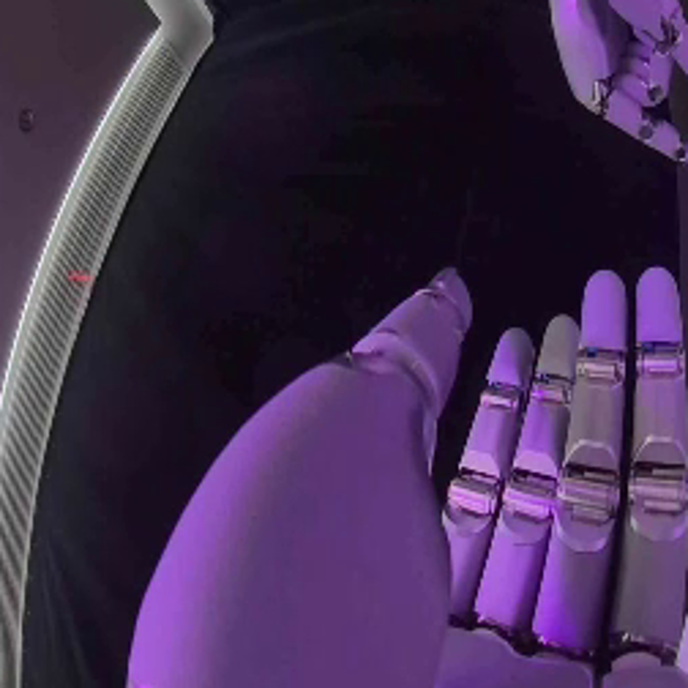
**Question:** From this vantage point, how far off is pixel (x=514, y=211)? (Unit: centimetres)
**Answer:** Around 58.7 centimetres

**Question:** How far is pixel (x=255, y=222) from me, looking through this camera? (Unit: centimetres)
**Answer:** Around 83.1 centimetres

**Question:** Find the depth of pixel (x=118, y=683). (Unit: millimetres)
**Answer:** Around 626 millimetres

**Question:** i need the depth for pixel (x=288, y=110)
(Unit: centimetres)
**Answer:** Around 92.3 centimetres

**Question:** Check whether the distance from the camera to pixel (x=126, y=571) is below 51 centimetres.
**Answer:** Nope

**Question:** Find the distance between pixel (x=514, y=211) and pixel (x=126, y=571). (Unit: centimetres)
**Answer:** Around 96.8 centimetres

